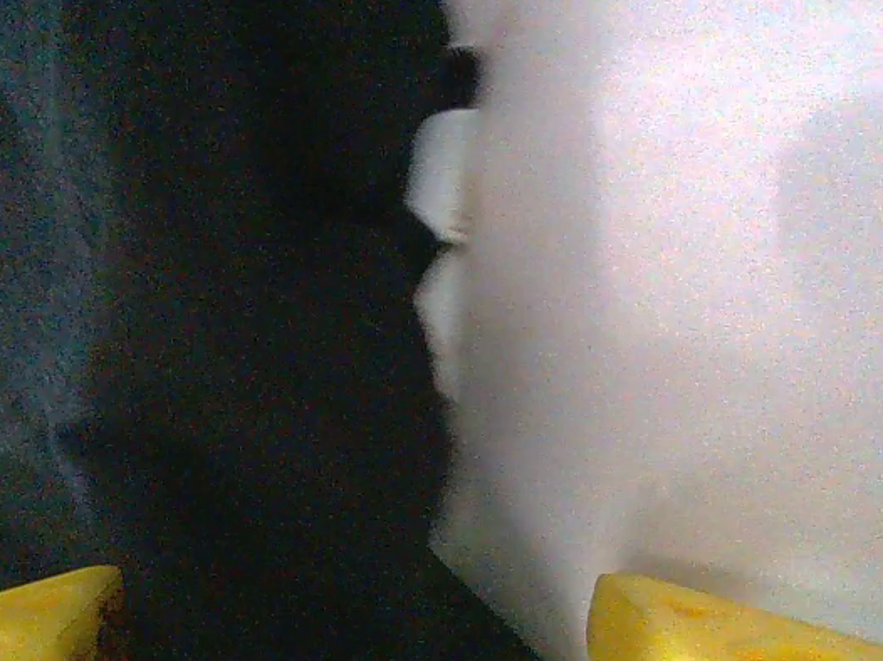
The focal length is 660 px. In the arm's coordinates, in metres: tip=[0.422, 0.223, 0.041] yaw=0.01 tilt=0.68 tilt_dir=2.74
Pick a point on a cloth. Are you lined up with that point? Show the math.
Cloth: pixel (133, 331)
Spot straight below the gripper: (406, 570)
Offset right in the picture ≈ -0.031 m
Offset up in the picture ≈ 0.037 m
Picture right, in the arm's axes = (cos(yaw), sin(yaw)) = (cos(0.01), sin(0.01)) = (1.000, 0.010)
Picture up, in the arm's axes = (-sin(yaw), cos(yaw)) = (-0.010, 1.000)
Move = offset right * picture right + offset up * picture up = -0.031 * (1.000, 0.010) + 0.037 * (-0.010, 1.000) = (-0.031, 0.037) m
Target = tip + move = (0.422, 0.223) + (-0.031, 0.037) = (0.391, 0.260) m
Distance to move = sqrt((-0.031)^2 + 0.037^2) = 0.048 m
Lined up (within 0.02 m)? 0.048 >= 0.02, so no
